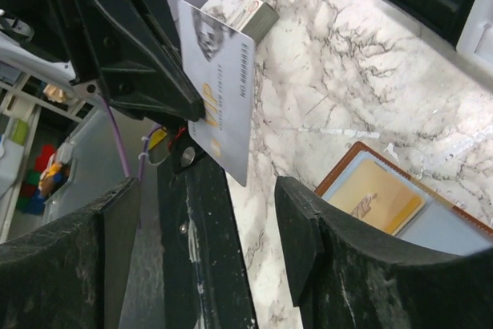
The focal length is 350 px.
**Question:** Would the gold credit card at pixel (371, 199) take up less of the picture if it were relocated to the pale grey credit card at pixel (223, 100)'s position?
**Answer:** no

**Question:** Is the pixel column number of the gold credit card at pixel (371, 199) lower than that of the image's centre column?
**Answer:** no

**Question:** Sweeping your eyes across from the right edge, would the gold credit card at pixel (371, 199) be seen before or after the midpoint?
**Answer:** before

